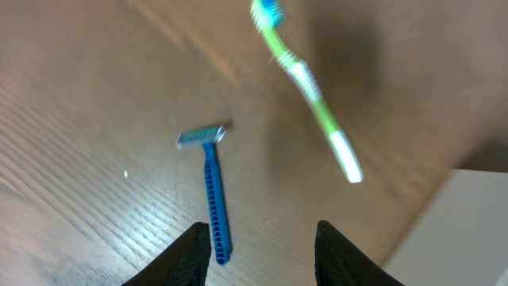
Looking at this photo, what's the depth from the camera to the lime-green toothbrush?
22.9 centimetres.
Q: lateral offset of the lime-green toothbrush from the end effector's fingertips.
Right: 4.5 centimetres.
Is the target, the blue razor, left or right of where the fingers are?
Left.
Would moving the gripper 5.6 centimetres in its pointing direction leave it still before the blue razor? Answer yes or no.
Yes.
